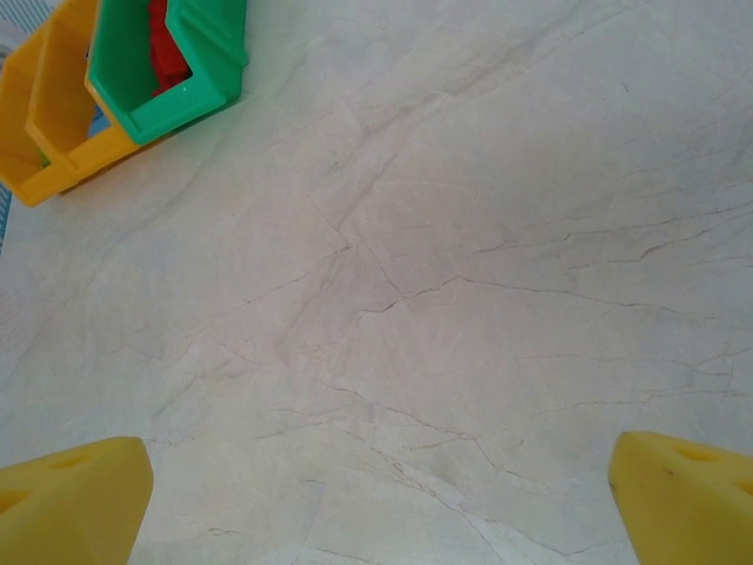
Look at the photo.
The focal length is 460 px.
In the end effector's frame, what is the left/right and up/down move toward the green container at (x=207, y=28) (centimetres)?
left 13.6; up 9.4
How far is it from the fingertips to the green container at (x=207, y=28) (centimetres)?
39.5
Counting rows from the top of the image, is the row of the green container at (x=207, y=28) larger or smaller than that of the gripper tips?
smaller
